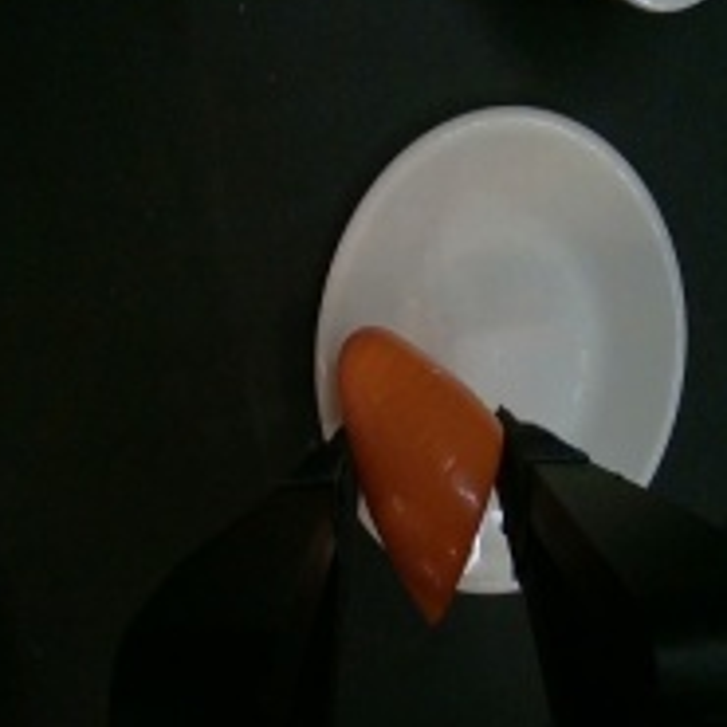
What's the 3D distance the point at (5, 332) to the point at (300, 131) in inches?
The distance separating the point at (5, 332) and the point at (300, 131) is roughly 3.6 in.
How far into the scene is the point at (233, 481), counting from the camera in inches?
The point at (233, 481) lies at roughly 7.3 in from the camera.
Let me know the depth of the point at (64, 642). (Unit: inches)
The camera is separated from the point at (64, 642) by 7.5 in.
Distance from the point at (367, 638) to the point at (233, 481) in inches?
The point at (233, 481) and the point at (367, 638) are 2.2 in apart.
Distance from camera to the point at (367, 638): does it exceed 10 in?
no
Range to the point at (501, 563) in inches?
From the viewpoint of this photo, the point at (501, 563) is 7.1 in away.
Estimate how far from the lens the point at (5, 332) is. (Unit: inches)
The point at (5, 332) has a depth from the camera of 7.0 in.
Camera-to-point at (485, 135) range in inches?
In camera coordinates, the point at (485, 135) has a depth of 6.4 in.
